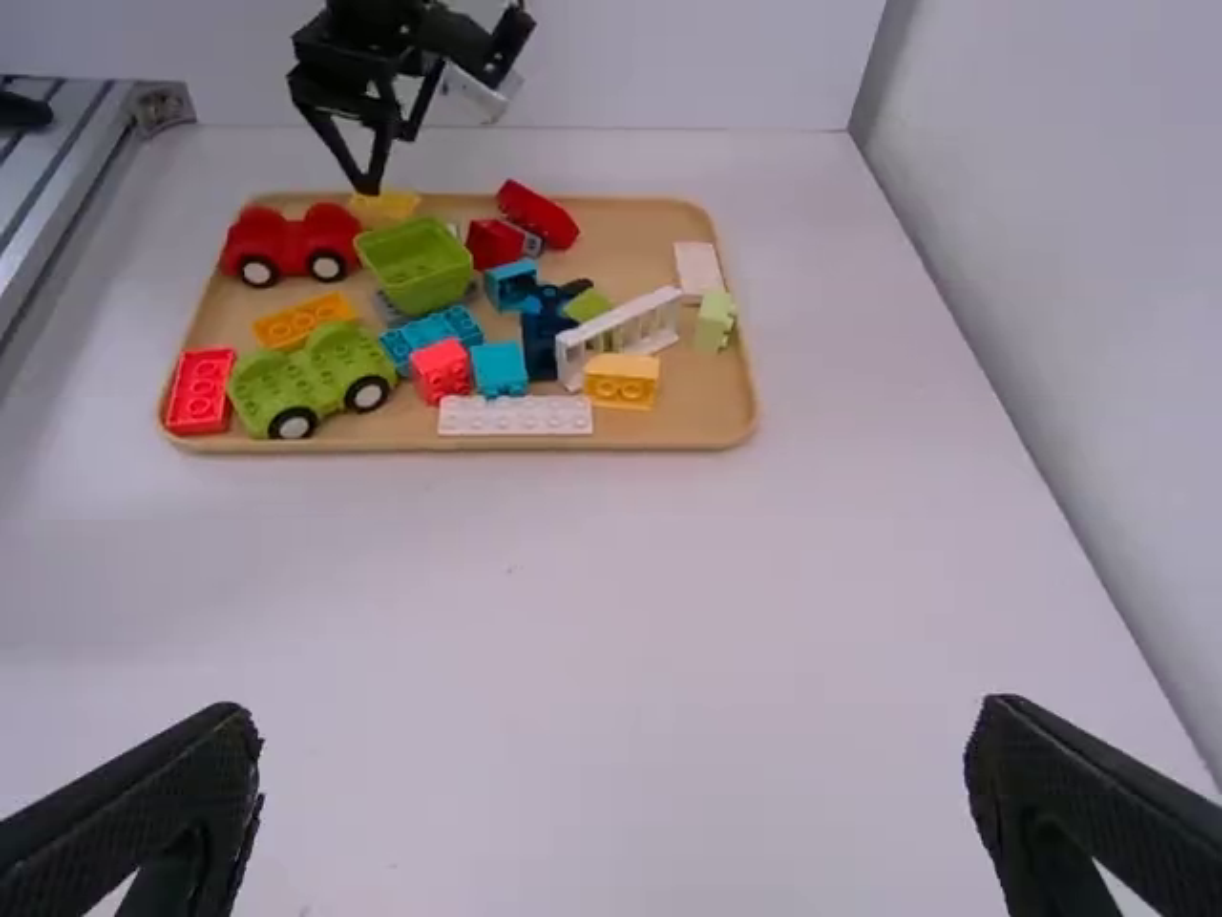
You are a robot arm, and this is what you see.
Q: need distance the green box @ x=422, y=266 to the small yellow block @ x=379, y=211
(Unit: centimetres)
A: 8.6 centimetres
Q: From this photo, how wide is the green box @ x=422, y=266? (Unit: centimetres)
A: 6.9 centimetres
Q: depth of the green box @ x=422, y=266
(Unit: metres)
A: 0.533 metres
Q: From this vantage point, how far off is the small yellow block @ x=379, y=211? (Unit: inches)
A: 22.8 inches
